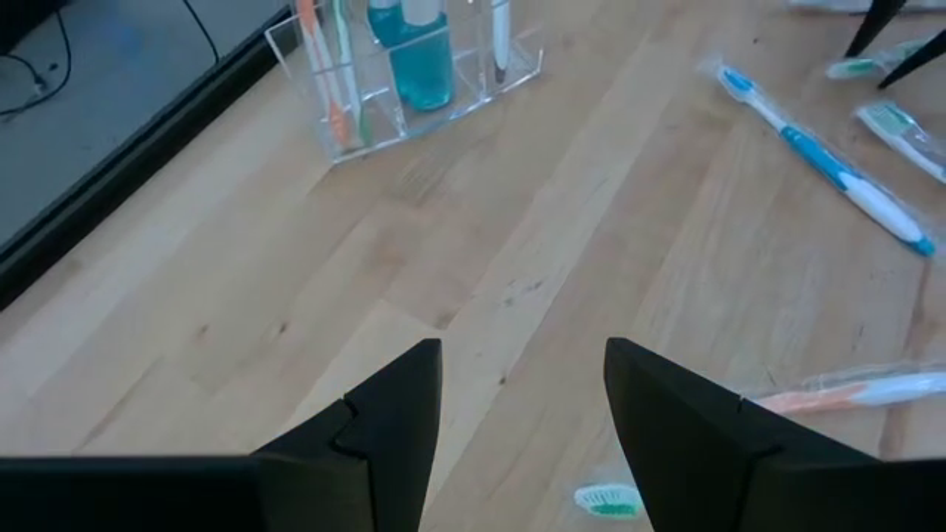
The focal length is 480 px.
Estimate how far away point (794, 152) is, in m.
0.335
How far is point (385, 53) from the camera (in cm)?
29.0
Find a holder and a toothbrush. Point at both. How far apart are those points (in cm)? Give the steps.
Holder: pixel (365, 118), depth ≈ 32.7 cm
Toothbrush: pixel (849, 182), depth ≈ 31.1 cm
Difference across the image ≈ 32.4 cm
Depth difference = 32.7 − 31.1 = 1.6 cm
Straight-line distance = √(difference across the image² + depth difference²) = √(32.4² + 1.6²) = 32.4 cm
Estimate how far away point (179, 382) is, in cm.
28.1
